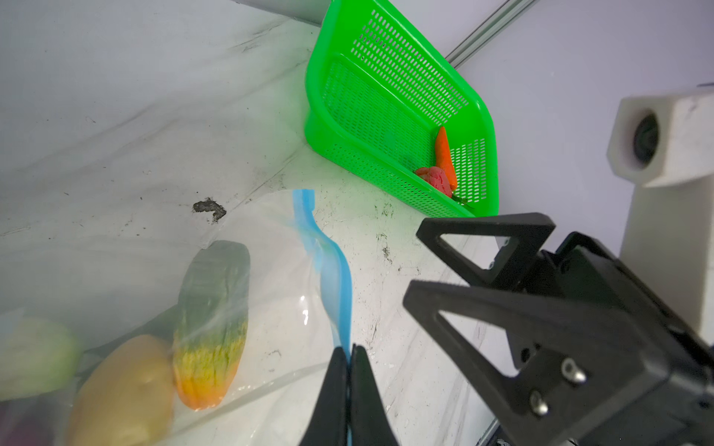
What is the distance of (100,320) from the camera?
211 millimetres

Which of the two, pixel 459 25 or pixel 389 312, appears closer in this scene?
pixel 389 312

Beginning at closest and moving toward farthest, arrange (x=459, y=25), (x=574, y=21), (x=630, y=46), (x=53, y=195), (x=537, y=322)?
(x=537, y=322)
(x=53, y=195)
(x=630, y=46)
(x=574, y=21)
(x=459, y=25)

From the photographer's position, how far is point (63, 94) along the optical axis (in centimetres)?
23.0

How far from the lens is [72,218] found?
0.216m

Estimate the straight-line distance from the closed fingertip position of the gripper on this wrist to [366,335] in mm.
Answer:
273

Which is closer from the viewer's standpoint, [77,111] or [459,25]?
[77,111]

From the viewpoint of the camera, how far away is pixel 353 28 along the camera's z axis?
389mm

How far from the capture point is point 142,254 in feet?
0.774

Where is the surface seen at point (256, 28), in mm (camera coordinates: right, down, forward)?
(-135, -258, 361)

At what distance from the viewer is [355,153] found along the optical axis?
31.6 centimetres

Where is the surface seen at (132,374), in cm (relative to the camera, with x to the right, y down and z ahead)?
(-15.3, 10.1, 17.6)

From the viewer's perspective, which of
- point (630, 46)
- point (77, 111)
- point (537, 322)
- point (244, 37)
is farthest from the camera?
point (630, 46)

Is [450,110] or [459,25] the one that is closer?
[450,110]

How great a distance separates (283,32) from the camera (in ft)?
1.264

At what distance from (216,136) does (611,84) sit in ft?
2.220

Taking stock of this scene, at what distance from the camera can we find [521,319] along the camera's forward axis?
95mm

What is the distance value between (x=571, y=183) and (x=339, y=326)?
2.145 ft

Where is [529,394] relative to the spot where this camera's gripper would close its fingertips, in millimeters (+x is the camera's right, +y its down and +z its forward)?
(76, 17, 11)

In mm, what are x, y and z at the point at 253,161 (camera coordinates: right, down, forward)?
(-121, -69, 315)

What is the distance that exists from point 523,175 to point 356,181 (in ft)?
1.478

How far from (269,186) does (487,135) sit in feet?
1.386

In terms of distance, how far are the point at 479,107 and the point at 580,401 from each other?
507 mm

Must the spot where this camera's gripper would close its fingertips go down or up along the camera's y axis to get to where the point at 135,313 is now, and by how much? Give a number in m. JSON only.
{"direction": "down", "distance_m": 0.027}

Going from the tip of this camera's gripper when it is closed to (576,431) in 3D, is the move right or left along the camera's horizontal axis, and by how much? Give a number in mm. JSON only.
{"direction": "right", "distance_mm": 83}

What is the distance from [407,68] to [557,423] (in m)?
0.480

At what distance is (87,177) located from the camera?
8.94 inches
